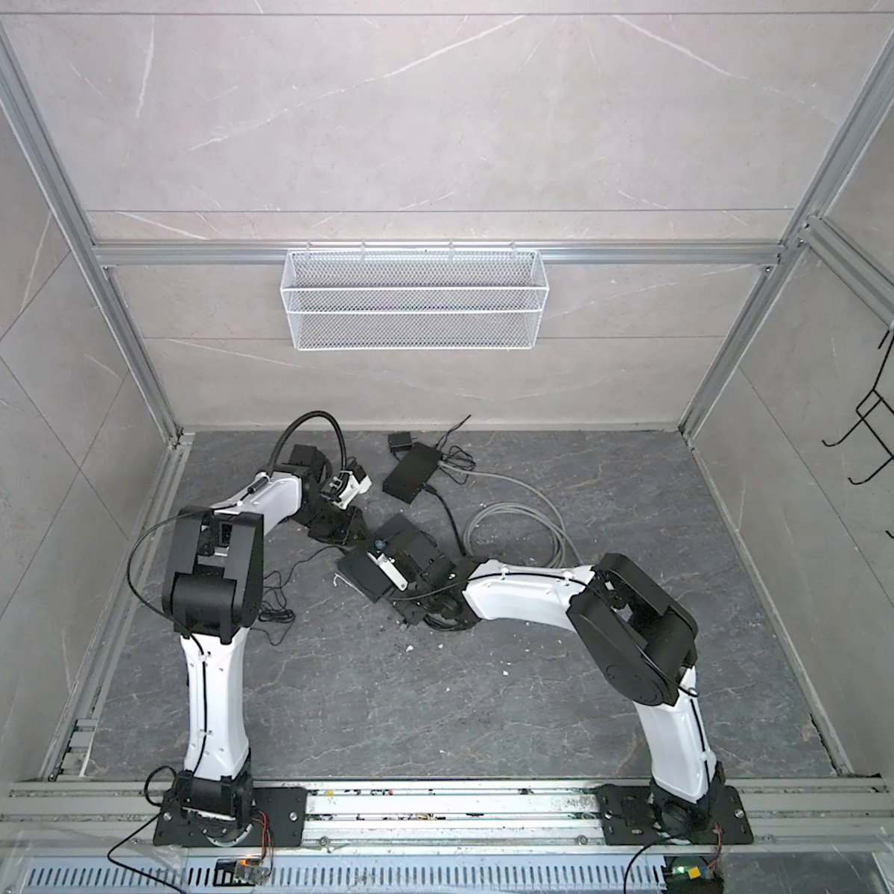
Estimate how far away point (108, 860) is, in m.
0.642
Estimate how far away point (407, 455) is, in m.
1.157
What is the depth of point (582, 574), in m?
0.577
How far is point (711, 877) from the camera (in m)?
0.721
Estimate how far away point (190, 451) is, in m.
1.208
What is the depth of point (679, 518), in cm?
108.7
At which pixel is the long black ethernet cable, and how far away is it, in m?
(425, 485), 1.116 m
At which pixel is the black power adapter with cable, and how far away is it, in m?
(399, 442), 1.218 m
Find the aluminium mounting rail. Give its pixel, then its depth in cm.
(62, 815), 75.9 cm
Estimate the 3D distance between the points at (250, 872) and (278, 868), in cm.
3.5
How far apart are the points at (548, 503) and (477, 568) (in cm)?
42.5
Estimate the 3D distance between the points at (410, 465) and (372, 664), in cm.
42.3
